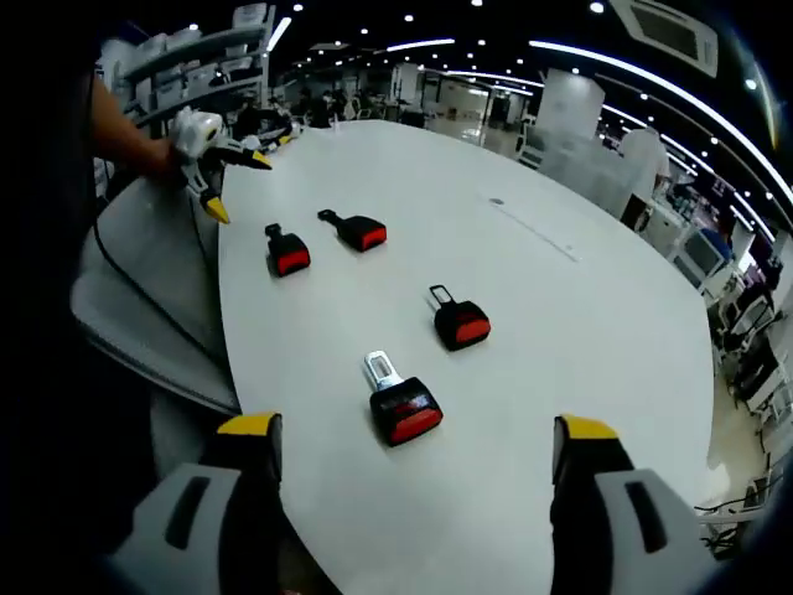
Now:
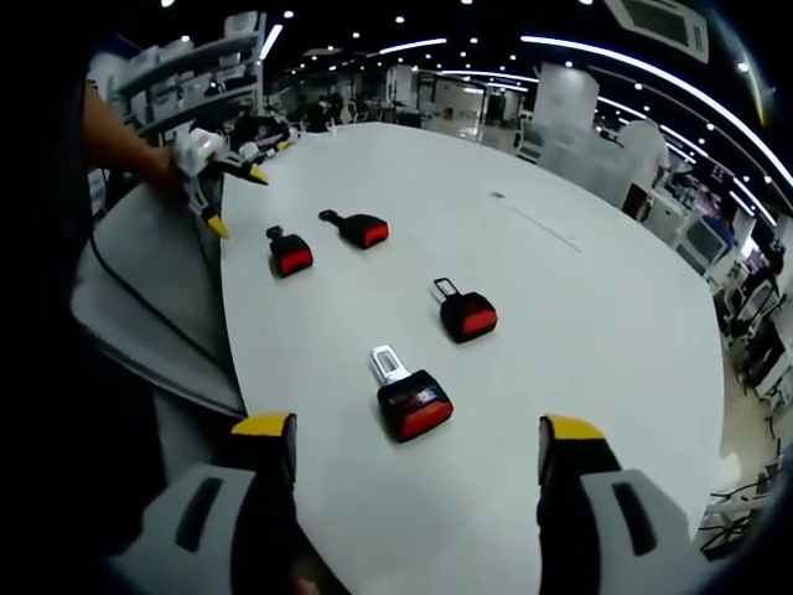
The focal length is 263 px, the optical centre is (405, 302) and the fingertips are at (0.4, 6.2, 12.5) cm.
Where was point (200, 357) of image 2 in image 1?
[197, 353]
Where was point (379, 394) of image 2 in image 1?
[372, 399]
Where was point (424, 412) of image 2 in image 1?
[415, 418]
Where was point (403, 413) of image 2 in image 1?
[394, 419]
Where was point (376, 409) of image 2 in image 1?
[368, 414]
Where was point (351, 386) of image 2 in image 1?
[343, 389]
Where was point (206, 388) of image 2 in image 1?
[202, 386]
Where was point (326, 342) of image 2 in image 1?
[321, 350]
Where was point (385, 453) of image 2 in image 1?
[376, 456]
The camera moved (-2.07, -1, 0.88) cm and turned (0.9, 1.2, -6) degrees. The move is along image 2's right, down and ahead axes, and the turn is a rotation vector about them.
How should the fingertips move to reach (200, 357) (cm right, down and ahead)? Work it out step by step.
Same point in image 1: (197, 353)
Lens distortion: too large to triangulate
Estimated depth ~ 20.3 cm
Right of the camera ~ -20.9 cm
Down from the camera ~ 5.6 cm
Offset = (right, down, depth) - fingertips = (-20.9, 5.6, 20.3) - (0.4, 6.2, 12.5) = (-21.3, -0.6, 7.8) cm
Between the fingers? no
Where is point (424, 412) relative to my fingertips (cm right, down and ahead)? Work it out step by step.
Same point in image 1: (415, 418)
Lens distortion: small
Without the rotation = (415, 418) rotated by (-0.9, -1.2, 6) degrees = (397, 423)
Disparity in x = 397 - 424 = -27 px
Pixels from centre = 397 - 405 = -8 px
Depth = (focal length * move right - pixels from centre * move ahead) / disparity = (263 * (-2.07) - (-8) * 0.88) / (-27) = (-544.41 - (-7.04)) / (-27) = -537.37 / (-27) = 19.9 cm
Right of the camera ~ 1.5 cm
Down from the camera ~ 8.9 cm
Offset = (right, down, depth) - fingertips = (1.5, 8.9, 19.9) - (0.4, 6.2, 12.5) = (1.1, 2.7, 7.4) cm
Between the fingers? no
